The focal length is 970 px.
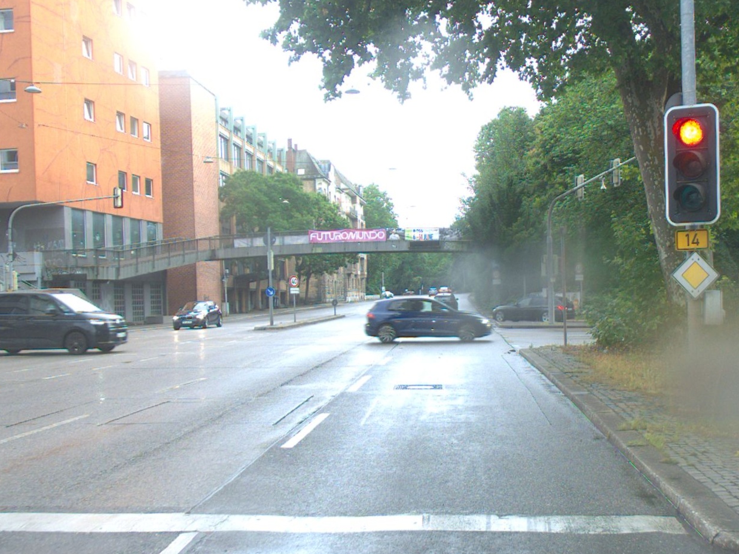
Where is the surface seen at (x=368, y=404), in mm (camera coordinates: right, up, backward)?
(-19, -1717, -13681)

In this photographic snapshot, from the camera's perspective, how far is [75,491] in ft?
25.6

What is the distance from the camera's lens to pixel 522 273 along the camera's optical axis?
61080 millimetres

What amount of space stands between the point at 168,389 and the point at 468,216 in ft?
168

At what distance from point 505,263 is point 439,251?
12431 mm

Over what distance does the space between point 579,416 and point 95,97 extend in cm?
5952

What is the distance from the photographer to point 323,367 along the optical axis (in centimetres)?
2114

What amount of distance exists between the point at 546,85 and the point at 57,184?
147 ft

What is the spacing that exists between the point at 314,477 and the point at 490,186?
64162 millimetres

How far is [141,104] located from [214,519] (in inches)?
2739

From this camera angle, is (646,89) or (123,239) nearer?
(646,89)

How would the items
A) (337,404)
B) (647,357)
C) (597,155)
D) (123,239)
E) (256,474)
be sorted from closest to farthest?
(256,474) < (337,404) < (647,357) < (597,155) < (123,239)

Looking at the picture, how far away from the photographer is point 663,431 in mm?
9590

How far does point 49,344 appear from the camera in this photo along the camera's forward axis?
1167 inches

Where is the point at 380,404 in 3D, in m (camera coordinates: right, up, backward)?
(0.16, -1.73, -13.79)

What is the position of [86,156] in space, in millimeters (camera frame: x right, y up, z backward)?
(-18289, 7464, -64757)

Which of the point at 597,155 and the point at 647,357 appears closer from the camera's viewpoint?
the point at 647,357

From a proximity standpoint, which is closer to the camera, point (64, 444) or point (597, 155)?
point (64, 444)

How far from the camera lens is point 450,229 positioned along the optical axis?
7628 cm

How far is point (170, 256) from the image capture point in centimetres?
6845

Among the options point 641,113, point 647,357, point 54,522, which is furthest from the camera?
point 641,113

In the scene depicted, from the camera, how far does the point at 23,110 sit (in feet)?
195

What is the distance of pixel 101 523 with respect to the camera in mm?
6632
